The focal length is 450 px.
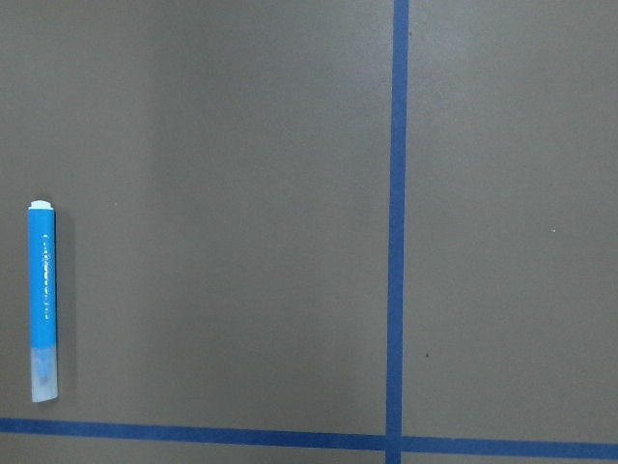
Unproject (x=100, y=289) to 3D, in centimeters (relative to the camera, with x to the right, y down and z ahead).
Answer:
(-14.4, 4.1, 30.7)

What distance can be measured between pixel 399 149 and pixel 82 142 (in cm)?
22.1

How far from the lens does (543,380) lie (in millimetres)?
286

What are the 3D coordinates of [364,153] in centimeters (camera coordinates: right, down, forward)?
(3.7, -5.2, 30.1)

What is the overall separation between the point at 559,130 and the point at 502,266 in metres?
0.097

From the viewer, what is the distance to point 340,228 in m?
0.299

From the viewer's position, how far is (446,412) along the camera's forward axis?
289 mm

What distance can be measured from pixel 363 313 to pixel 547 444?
143mm

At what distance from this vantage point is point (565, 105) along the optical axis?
294 mm

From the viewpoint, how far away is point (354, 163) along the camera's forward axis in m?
0.301

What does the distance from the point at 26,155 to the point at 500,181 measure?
0.329m

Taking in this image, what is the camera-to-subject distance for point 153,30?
0.315 m

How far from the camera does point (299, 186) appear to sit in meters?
0.303

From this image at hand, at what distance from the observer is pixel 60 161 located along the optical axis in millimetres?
314

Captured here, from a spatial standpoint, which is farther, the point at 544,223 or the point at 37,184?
the point at 37,184
